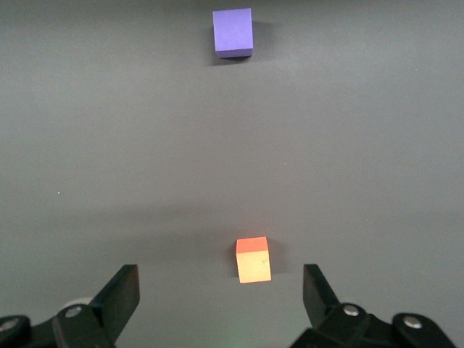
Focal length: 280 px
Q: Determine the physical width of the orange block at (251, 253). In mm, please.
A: 59
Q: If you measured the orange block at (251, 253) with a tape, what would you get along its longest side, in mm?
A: 83
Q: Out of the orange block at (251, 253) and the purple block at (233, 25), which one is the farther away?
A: orange block
